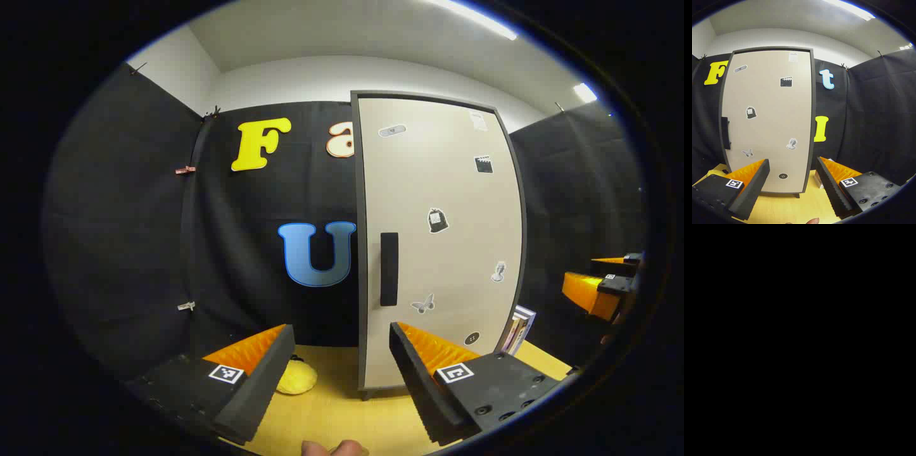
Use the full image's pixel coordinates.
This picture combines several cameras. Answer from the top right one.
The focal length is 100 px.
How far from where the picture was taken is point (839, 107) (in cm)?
109.3

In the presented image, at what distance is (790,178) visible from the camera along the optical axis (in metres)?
0.341

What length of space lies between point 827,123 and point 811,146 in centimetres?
72.0

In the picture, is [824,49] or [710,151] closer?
[710,151]

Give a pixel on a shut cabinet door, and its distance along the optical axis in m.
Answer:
(768, 121), 0.326 m

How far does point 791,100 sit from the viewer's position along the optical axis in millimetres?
342

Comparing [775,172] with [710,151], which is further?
[710,151]

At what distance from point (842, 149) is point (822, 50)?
1487mm

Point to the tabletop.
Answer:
[784, 208]

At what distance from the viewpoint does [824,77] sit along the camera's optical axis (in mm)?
1037

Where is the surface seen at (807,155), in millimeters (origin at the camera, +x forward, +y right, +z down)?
(353, 17, 190)

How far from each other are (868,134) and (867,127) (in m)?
0.077

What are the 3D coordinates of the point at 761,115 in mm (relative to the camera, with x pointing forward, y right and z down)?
(321, -146, 15)

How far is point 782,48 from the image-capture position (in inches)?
13.23

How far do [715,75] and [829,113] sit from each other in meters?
1.261

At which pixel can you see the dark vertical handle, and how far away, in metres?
(725, 133), 0.269 metres

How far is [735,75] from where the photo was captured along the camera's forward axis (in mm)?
302

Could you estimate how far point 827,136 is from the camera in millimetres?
1043

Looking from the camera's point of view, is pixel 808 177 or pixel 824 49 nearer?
pixel 808 177

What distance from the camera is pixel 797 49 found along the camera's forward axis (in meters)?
0.351
